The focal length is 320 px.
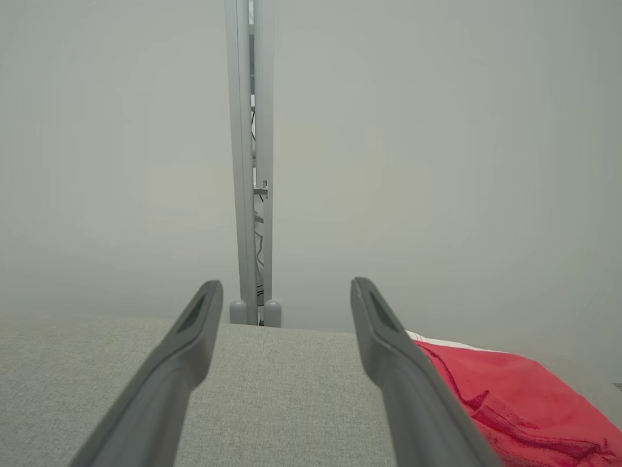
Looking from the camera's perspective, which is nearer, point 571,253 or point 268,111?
point 268,111

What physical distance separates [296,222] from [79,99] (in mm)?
466

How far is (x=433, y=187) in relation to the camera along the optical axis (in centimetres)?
60.6

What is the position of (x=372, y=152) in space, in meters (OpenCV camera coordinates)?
(0.108, -0.146, 0.587)

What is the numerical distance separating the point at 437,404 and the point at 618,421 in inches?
15.21

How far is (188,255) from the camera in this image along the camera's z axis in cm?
65.2

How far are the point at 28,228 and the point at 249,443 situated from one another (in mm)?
706

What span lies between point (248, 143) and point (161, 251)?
0.294 m

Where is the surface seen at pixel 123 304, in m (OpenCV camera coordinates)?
(-0.430, 0.164, 0.692)

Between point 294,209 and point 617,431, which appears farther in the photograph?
point 294,209

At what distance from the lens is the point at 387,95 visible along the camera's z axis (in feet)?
1.819

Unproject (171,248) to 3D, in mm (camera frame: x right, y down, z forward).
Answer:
(-294, 31, 646)

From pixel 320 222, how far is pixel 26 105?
605 millimetres

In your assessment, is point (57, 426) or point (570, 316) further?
point (570, 316)

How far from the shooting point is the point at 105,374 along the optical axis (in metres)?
0.289

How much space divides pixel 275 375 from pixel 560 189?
0.601 m

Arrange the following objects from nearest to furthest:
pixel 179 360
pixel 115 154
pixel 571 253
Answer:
pixel 179 360
pixel 115 154
pixel 571 253

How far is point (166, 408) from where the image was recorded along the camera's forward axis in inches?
2.46

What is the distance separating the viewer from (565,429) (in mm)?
223

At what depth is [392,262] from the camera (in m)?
0.660

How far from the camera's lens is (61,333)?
1.153ft

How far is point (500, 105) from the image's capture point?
1.825 ft

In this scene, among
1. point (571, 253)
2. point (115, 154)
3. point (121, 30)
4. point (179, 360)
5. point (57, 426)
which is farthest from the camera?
point (571, 253)
